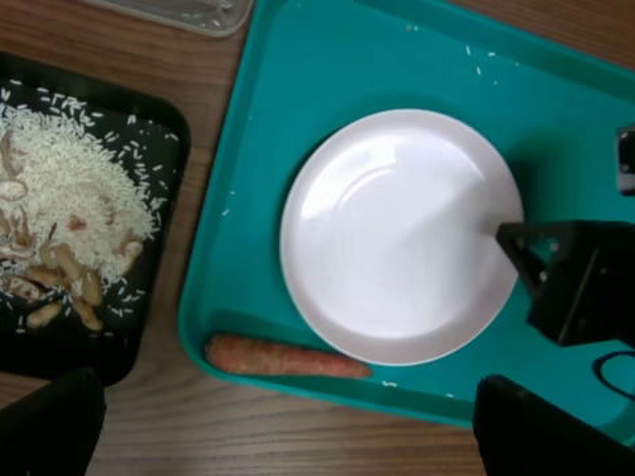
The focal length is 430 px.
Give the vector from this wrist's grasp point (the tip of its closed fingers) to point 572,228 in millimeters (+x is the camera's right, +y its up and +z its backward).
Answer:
(148, 40, -151)

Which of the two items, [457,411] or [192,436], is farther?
[457,411]

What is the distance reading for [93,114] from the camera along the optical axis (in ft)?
0.922

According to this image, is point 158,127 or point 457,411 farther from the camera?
point 457,411

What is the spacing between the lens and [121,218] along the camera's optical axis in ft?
0.939

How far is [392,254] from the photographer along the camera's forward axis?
33.4cm

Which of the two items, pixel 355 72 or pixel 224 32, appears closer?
pixel 224 32

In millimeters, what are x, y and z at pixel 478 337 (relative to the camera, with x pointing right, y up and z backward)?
(131, -82, -360)

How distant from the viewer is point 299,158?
317mm

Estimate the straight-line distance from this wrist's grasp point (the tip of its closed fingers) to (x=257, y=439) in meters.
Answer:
0.268

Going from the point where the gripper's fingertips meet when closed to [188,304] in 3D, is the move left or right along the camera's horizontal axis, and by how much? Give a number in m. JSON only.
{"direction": "left", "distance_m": 0.085}

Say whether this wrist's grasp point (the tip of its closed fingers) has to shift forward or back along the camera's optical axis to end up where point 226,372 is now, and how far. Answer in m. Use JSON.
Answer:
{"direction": "forward", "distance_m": 0.204}

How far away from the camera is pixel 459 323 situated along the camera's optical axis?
1.146 feet

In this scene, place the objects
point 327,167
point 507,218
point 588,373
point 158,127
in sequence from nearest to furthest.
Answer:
point 158,127 → point 327,167 → point 507,218 → point 588,373

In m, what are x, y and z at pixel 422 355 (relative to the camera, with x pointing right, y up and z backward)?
(0.082, -0.092, -0.341)

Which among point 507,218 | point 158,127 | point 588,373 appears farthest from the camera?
point 588,373

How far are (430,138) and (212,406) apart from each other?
0.261 metres

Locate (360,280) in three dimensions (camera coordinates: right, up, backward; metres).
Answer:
(0.032, -0.033, -0.330)

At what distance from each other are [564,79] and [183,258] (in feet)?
1.083

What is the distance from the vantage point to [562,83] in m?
0.354

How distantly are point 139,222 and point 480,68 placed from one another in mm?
281

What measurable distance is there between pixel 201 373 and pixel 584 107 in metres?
0.370

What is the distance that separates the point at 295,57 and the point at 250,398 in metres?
0.257

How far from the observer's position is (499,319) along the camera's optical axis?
362 mm

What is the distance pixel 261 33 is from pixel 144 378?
26.1 cm

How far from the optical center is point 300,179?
310 mm

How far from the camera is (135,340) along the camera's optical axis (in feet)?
0.977
